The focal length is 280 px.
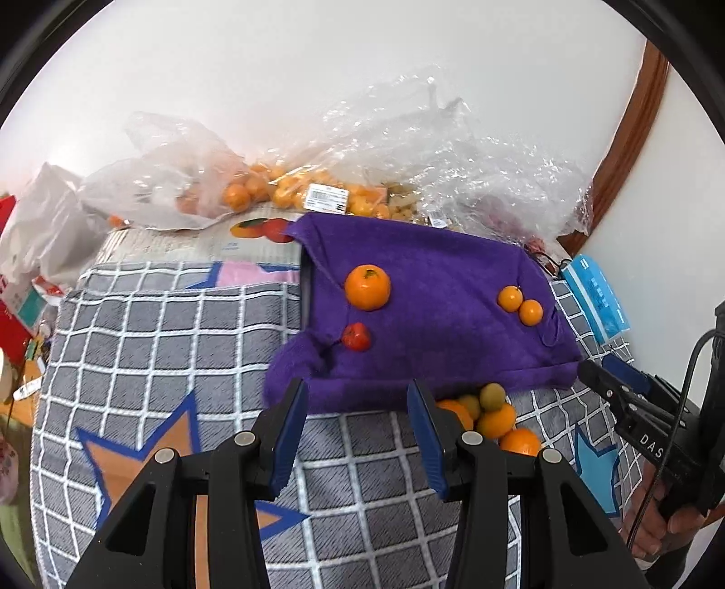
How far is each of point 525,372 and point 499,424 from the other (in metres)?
0.06

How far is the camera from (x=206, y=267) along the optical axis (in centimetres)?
26.1

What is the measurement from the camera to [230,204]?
309mm

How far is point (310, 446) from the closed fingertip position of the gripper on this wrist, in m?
0.09

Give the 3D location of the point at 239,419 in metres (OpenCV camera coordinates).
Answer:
(-0.087, 0.077, 0.182)

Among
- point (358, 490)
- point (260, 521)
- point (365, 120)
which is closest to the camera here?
point (260, 521)

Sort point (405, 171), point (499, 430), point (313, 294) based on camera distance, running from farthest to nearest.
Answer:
point (405, 171) > point (313, 294) > point (499, 430)

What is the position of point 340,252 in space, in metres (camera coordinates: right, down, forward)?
(-0.019, -0.070, 0.308)

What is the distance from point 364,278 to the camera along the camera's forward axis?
0.25m

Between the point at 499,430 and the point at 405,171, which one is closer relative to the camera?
the point at 499,430

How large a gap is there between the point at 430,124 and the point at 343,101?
0.13 m

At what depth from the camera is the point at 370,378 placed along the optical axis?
0.23 metres

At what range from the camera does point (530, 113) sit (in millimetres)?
333

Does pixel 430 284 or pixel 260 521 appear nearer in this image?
pixel 260 521

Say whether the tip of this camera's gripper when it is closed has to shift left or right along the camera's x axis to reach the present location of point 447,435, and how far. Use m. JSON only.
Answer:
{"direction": "right", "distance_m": 0.028}

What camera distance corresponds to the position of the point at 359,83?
293 mm

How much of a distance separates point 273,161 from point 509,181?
1.074 ft

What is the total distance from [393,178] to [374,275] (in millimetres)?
191

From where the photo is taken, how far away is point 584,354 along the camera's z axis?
0.31 meters

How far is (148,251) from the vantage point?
25.8 centimetres

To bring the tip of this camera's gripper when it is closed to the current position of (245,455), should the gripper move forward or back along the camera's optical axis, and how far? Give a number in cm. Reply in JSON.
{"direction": "back", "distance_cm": 6.2}

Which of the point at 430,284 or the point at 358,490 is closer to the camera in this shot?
the point at 358,490

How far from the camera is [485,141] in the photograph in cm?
28.8

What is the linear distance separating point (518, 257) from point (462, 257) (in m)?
0.10

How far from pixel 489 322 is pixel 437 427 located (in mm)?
257

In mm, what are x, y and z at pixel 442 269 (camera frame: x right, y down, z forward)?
(107, -57, 338)

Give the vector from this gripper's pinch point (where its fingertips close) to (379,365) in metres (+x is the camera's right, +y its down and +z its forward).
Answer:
(0.019, 0.009, 0.107)
